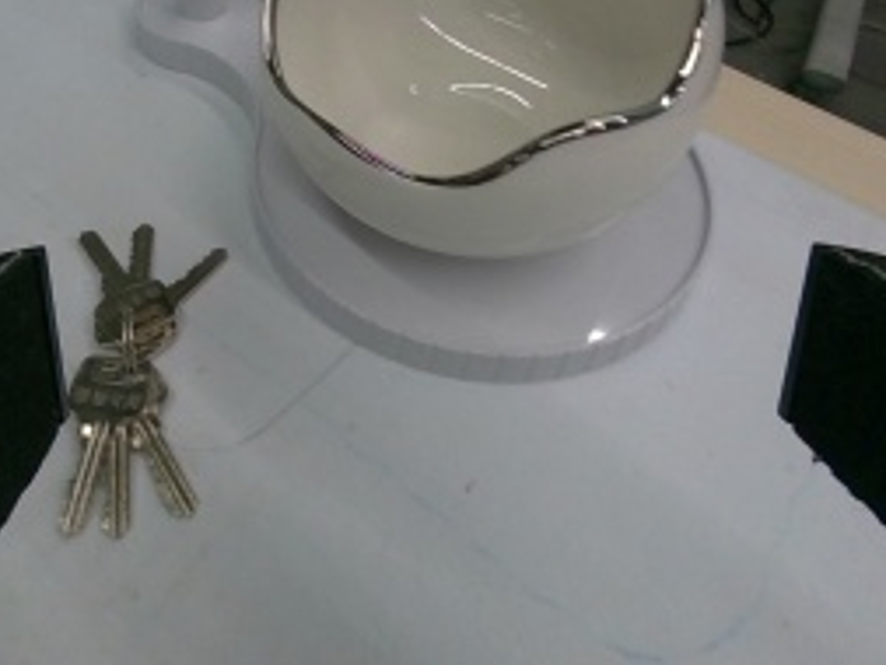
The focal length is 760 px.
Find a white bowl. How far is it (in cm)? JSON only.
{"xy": [492, 8], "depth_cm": 27.2}
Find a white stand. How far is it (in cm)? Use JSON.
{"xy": [527, 320], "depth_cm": 23.8}
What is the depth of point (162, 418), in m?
0.226
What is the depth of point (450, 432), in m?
0.228
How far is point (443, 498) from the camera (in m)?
0.215
